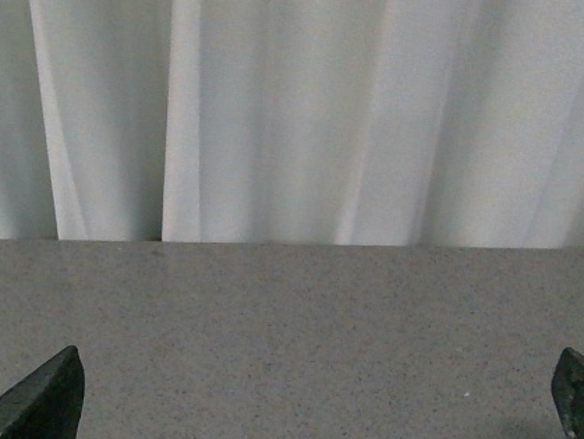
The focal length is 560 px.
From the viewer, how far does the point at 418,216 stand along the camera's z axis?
671mm

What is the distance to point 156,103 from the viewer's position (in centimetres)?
60.3

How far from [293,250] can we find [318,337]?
0.524 ft

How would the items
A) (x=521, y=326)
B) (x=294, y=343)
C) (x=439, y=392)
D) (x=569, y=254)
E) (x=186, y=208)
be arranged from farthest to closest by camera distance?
(x=569, y=254) > (x=186, y=208) > (x=521, y=326) > (x=294, y=343) > (x=439, y=392)

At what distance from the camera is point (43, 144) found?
61.6 centimetres

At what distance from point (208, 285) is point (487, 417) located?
29.2cm

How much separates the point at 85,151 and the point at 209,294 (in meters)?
0.199

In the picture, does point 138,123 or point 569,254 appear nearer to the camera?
point 138,123

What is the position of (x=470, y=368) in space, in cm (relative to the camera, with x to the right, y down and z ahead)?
(15.5, 13.0, 48.5)

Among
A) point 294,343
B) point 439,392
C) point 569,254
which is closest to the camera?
point 439,392

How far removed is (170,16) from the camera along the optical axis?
1.766 ft

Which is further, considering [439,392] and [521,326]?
[521,326]

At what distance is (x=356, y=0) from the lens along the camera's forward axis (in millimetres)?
544

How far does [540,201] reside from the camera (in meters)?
0.650

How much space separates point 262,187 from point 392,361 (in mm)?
254

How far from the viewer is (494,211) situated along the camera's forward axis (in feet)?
2.137

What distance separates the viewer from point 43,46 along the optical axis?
50.3 centimetres

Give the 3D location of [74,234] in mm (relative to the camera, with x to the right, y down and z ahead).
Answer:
(-256, 18, 641)

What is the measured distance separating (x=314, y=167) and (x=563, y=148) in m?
0.266

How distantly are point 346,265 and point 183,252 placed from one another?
0.185 metres

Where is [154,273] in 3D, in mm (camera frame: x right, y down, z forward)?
(-148, 59, 589)

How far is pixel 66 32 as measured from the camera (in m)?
0.507
